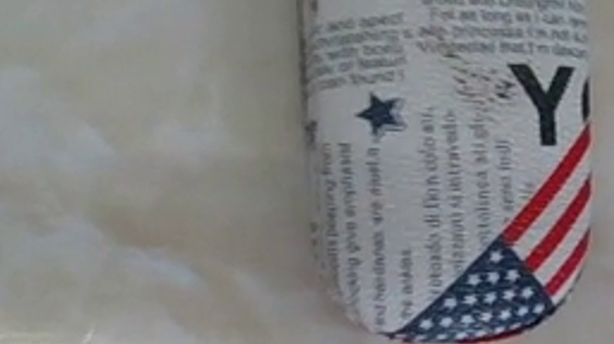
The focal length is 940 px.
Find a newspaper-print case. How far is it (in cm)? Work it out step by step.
Location: (443, 20)
Edges: (299, 42), (588, 29)
Size in pixels = √((588 - 299)² + (42 - 29)²) = 289 px
Real size ≈ 6.0 cm
Depth = focal length · real size / size in pixels = 940 · 6.0 / 289 = 19.5 cm
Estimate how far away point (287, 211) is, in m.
0.216
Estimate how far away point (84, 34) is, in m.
0.215
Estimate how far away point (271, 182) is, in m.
0.216
